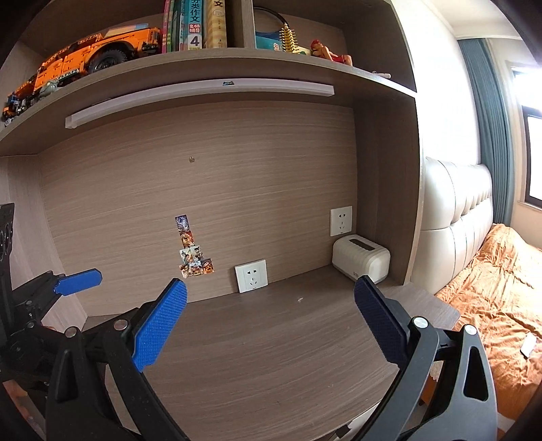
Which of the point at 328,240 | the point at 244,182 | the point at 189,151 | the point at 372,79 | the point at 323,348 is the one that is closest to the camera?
the point at 372,79

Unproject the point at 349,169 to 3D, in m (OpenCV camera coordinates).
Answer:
(0.239, -0.161, 0.580)

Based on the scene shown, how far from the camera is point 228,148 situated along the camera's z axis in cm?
44.6

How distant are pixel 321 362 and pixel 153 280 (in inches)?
17.11

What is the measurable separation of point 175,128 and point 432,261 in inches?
35.58

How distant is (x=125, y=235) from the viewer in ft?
1.33

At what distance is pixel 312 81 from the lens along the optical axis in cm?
31.1

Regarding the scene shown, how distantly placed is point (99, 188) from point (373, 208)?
728mm

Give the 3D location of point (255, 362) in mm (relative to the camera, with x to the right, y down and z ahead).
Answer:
(-28, 262, 330)

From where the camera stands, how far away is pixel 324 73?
0.27 metres

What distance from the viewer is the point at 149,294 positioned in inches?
18.30

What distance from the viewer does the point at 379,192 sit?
0.52 metres

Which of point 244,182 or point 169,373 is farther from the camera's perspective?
point 244,182

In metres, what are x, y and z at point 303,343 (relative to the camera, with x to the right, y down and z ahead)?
(0.066, 0.242, 0.365)

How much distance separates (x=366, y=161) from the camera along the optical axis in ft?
1.79

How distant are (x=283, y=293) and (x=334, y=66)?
522 mm

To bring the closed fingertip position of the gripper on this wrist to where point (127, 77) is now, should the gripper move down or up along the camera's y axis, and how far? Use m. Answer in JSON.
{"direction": "up", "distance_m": 0.224}

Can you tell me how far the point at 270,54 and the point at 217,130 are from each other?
0.25 m

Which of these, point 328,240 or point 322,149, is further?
point 328,240

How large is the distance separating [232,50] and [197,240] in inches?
15.93

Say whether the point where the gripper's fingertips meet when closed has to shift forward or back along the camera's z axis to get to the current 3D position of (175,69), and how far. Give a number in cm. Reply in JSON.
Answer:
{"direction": "forward", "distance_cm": 6.7}

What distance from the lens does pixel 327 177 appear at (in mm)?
560

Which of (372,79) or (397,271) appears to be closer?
(372,79)

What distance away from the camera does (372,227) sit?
57.7 cm

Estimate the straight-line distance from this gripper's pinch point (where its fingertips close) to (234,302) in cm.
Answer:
42.7

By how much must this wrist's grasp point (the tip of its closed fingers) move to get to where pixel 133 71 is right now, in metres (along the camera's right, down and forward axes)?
(-0.169, -0.222, 0.033)

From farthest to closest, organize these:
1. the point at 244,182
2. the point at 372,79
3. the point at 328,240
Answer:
1. the point at 328,240
2. the point at 244,182
3. the point at 372,79
